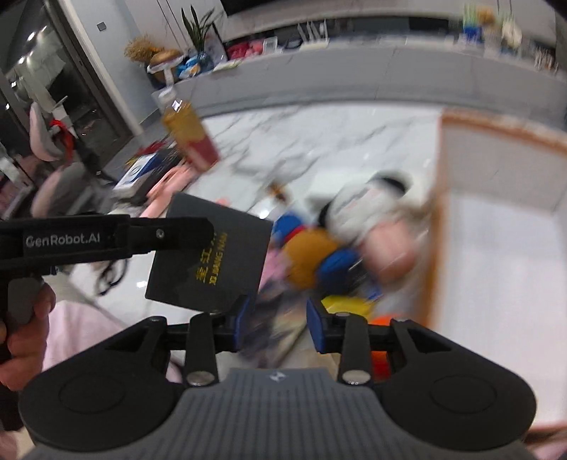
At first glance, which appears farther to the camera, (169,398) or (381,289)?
(381,289)

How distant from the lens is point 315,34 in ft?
4.828

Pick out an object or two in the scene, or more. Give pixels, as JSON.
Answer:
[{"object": "box", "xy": [209, 258]}]

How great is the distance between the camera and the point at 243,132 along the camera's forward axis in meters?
0.590

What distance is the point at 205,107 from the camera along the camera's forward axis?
2158 mm

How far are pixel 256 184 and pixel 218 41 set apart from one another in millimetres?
2103

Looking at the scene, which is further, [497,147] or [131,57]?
[131,57]

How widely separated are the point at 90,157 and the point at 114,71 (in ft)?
4.853

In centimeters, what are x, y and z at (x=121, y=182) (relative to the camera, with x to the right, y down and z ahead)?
(-37.3, -12.8, 53.9)

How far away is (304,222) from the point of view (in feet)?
0.958

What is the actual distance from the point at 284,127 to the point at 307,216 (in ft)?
0.925

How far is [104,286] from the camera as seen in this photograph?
0.403m

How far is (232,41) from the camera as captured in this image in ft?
5.856

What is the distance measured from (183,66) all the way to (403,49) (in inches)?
71.91

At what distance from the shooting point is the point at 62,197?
1033 mm

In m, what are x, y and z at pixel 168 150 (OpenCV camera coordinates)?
(-0.281, -0.217, 0.605)

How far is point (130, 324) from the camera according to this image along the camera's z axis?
1.102ft

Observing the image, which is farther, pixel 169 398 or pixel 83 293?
pixel 83 293
